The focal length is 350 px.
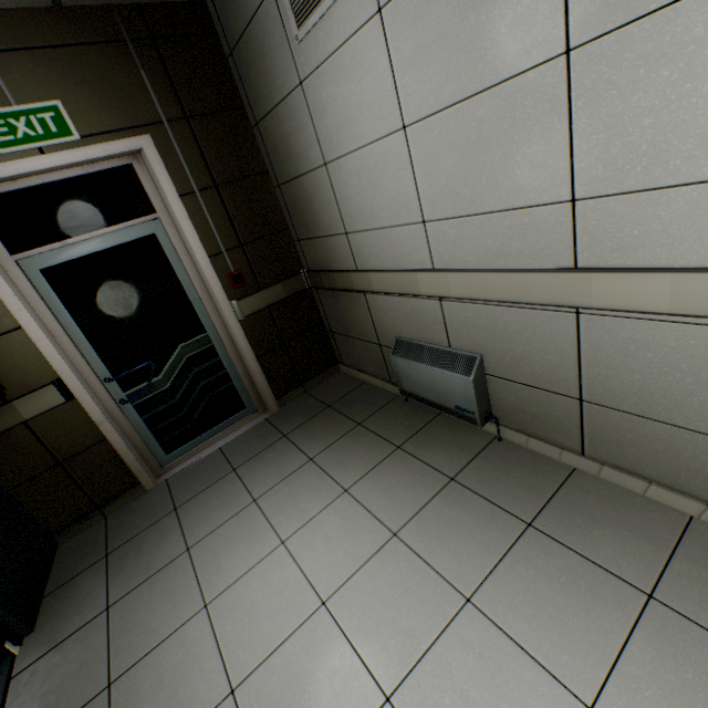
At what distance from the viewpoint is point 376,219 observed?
236 centimetres

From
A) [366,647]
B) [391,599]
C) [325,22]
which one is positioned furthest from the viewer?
[325,22]

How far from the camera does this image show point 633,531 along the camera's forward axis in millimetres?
1643

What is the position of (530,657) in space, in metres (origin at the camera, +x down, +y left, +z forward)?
(1.17, -0.68, 1.36)

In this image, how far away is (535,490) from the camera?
77.7 inches

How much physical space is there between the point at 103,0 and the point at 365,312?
2.71 m

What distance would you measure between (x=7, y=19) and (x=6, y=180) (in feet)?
3.04

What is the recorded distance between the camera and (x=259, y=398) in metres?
3.66

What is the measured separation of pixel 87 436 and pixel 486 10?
11.6ft

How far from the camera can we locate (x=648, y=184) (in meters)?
1.21

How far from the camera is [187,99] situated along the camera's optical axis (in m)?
2.73

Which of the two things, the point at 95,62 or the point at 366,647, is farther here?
the point at 95,62

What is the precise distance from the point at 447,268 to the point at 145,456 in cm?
298

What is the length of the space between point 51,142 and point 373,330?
258 centimetres

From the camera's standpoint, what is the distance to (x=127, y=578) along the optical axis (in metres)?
2.30

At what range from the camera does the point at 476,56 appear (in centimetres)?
143

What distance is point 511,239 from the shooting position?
169cm

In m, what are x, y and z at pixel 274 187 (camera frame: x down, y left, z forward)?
(-1.52, 0.72, 3.23)

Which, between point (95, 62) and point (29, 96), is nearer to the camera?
point (29, 96)

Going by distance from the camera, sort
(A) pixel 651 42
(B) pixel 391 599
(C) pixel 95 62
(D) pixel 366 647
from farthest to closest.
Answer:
(C) pixel 95 62
(B) pixel 391 599
(D) pixel 366 647
(A) pixel 651 42

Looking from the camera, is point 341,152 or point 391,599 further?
point 341,152

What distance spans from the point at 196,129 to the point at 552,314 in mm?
2926

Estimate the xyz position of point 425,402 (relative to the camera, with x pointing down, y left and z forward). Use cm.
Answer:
(37, -55, 272)
